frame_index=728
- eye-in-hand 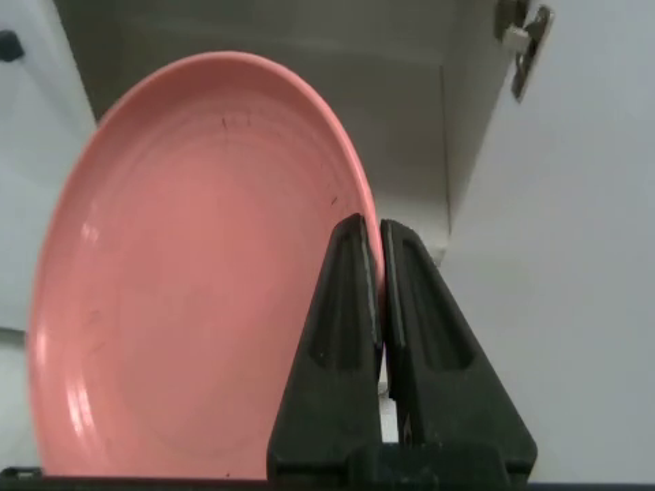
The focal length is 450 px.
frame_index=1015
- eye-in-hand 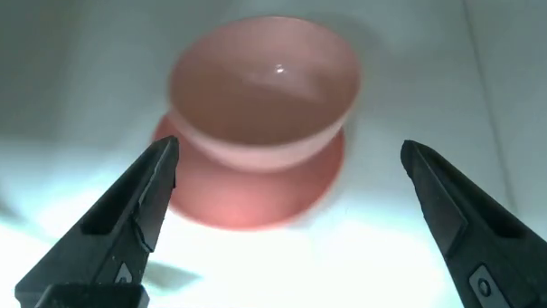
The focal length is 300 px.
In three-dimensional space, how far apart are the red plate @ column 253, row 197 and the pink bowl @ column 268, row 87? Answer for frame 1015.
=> 12.7 cm
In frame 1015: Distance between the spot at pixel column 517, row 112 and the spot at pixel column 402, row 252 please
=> 15.4 cm
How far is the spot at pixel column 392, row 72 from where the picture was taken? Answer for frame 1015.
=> 32.6 cm
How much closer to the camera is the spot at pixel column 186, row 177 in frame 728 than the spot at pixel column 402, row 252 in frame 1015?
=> 5.1 cm
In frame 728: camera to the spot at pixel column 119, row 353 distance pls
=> 19.0 cm
